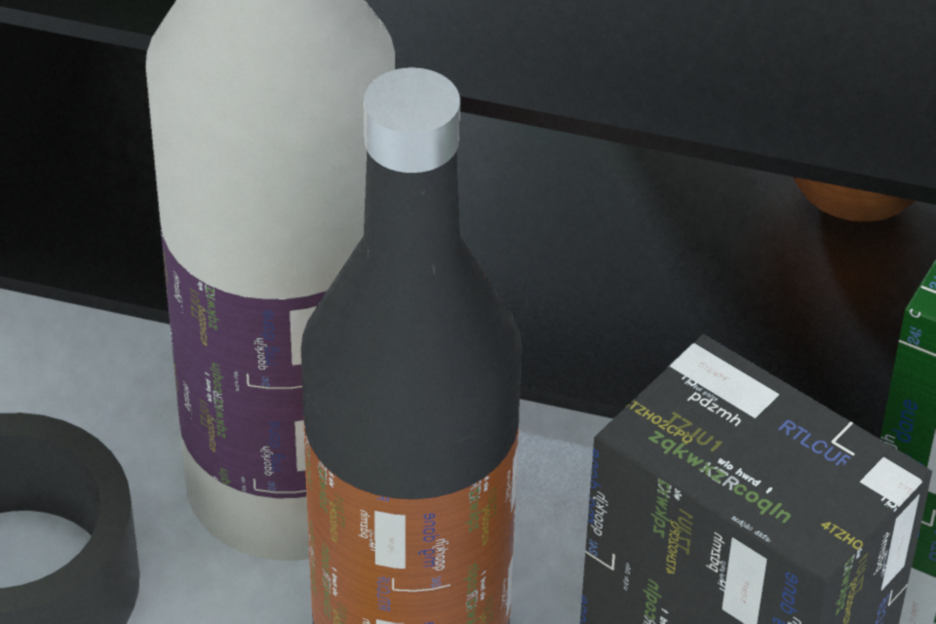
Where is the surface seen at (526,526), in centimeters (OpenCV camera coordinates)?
(2.4, 8.8, 112.5)

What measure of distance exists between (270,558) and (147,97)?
0.899 ft

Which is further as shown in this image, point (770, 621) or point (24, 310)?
point (24, 310)

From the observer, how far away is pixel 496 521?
3.199 feet

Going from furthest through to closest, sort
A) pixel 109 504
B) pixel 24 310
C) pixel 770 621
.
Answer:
pixel 24 310, pixel 109 504, pixel 770 621

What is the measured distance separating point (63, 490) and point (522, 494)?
0.19 meters

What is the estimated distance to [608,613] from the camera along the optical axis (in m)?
1.00

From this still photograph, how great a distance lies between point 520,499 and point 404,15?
0.678 feet

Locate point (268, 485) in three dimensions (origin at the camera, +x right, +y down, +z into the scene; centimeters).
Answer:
(-7.8, 6.8, 107.6)

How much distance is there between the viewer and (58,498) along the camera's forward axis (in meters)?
1.12

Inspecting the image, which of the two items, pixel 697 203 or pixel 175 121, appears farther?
pixel 697 203

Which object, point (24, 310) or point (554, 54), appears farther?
point (24, 310)

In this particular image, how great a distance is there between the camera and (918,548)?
1035 millimetres

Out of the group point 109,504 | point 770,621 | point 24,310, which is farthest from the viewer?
point 24,310

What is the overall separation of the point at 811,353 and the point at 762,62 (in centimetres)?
16.4

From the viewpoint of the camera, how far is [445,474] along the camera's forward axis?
0.94m

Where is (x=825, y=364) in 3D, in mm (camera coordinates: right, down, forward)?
(153, 22, 1178)

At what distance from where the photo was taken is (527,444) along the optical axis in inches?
45.48

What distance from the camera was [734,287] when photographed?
1.21 metres

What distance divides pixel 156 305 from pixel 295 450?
0.527 feet

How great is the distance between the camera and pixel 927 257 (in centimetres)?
122.2

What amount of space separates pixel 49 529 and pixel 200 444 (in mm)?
85

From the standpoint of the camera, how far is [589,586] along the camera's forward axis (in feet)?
3.29
